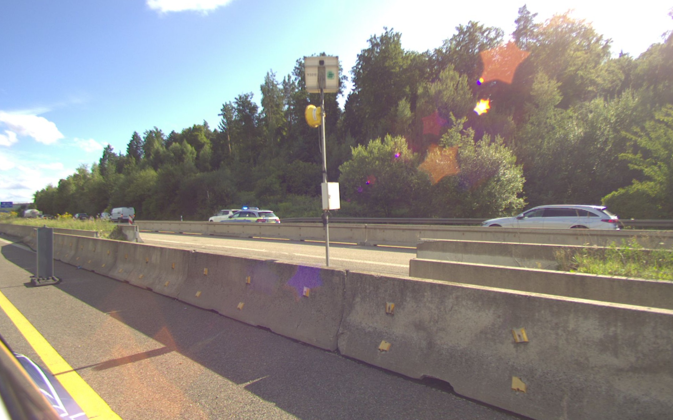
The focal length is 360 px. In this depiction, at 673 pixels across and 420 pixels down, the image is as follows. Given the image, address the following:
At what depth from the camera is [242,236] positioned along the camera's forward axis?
19037mm

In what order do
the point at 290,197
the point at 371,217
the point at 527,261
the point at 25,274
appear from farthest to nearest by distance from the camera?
the point at 290,197 → the point at 371,217 → the point at 25,274 → the point at 527,261

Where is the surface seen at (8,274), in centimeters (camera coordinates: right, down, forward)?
(-845, 161, 905)

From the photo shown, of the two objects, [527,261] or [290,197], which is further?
[290,197]

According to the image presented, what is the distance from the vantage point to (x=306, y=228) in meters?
15.9

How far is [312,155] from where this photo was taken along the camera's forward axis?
71.4m

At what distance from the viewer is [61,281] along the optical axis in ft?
26.0

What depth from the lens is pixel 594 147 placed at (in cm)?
3646

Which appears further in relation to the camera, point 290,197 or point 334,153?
point 334,153

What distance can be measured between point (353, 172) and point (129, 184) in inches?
2209

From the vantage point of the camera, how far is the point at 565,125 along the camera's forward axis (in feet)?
129

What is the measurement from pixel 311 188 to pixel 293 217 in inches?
1309

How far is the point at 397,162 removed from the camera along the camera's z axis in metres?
31.3

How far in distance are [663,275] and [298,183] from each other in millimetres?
49855

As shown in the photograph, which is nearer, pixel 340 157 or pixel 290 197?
pixel 290 197

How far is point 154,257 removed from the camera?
7031 millimetres

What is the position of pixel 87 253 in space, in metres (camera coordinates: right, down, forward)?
(-6.95, 1.17, 9.84)

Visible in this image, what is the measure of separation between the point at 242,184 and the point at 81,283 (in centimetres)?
6250

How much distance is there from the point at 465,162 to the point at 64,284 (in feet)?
79.7

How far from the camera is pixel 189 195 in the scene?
57.1m

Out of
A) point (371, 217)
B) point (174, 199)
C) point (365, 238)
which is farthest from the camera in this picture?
point (174, 199)

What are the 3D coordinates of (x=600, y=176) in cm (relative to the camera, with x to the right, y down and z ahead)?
(2435, -302, 3327)

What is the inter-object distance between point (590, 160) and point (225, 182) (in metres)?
47.0
